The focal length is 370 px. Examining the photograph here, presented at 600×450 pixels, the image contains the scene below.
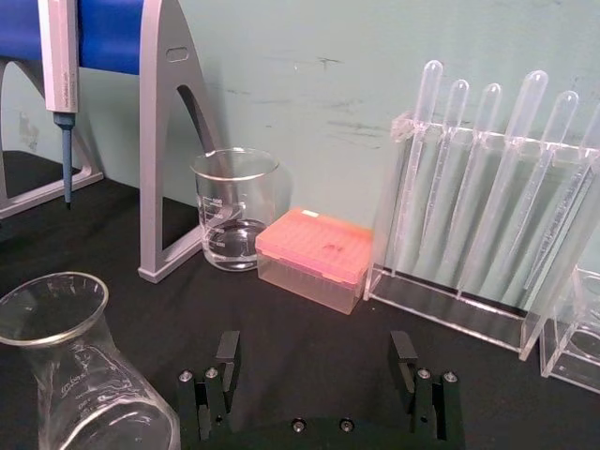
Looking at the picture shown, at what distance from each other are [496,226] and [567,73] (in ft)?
0.46

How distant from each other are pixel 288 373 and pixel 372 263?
0.451ft

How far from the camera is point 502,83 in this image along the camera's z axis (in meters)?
0.30

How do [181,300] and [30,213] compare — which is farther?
[30,213]

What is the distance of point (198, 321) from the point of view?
1.161 feet

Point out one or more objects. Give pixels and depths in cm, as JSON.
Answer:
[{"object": "flask", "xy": [80, 375], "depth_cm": 16.4}]

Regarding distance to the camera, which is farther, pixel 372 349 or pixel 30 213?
pixel 30 213

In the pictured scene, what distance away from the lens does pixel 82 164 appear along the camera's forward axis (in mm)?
612

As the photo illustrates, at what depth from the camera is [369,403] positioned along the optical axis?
0.28 meters

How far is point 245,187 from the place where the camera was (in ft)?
1.20

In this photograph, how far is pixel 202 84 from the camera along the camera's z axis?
38.5 cm

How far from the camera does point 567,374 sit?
302 mm

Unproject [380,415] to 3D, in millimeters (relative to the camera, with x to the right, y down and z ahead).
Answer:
(62, 144, 276)

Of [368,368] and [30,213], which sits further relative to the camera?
[30,213]

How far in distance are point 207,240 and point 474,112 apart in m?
0.29

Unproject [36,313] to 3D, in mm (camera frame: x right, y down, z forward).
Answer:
(-121, 41, 169)

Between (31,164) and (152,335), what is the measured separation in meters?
0.53

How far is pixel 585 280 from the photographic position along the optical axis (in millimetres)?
323
